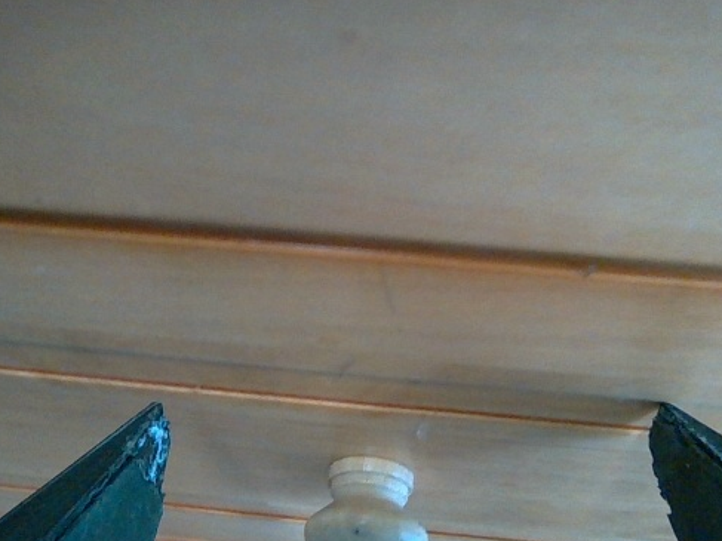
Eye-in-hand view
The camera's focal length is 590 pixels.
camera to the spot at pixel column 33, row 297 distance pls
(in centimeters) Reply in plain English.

In this image, the depth of the spot at pixel column 33, row 297 is roughly 8.6 cm.

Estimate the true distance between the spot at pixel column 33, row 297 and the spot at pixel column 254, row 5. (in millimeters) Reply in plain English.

distance from the spot at pixel column 33, row 297 to the spot at pixel column 254, row 5 is roughly 58 mm

